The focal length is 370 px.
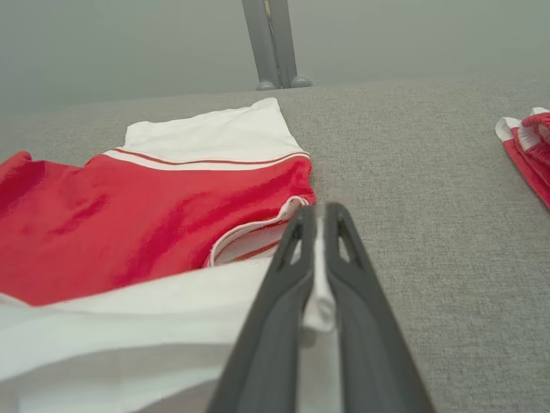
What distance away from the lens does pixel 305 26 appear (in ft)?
2.068

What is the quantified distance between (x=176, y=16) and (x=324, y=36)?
0.851ft

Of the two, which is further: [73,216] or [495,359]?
[73,216]

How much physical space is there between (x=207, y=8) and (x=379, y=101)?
428mm

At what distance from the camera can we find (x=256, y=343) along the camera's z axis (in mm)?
67

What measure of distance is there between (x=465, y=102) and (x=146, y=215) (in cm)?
27.8

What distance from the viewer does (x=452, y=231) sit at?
0.208 metres

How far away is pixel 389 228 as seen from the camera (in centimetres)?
21.6

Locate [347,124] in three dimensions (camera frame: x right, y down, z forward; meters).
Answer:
(0.062, -0.069, 0.307)

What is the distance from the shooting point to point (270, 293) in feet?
0.250

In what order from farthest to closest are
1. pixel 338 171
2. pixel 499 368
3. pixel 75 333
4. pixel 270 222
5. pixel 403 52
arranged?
pixel 403 52
pixel 338 171
pixel 270 222
pixel 499 368
pixel 75 333

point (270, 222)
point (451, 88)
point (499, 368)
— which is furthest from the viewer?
point (451, 88)

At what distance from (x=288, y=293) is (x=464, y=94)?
32.8cm

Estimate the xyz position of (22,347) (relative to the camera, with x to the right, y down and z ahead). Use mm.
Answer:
(-63, 35, 99)

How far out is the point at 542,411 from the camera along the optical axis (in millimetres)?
142

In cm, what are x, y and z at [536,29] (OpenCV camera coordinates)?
(44.4, -29.9, 57.2)

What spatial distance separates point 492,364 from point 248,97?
32.8 cm

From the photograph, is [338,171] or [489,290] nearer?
[489,290]

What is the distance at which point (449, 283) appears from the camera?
186 millimetres

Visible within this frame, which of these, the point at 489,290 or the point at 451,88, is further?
the point at 451,88

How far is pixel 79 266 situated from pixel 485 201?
24.6 centimetres

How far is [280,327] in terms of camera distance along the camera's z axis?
0.069m

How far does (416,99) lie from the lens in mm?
330
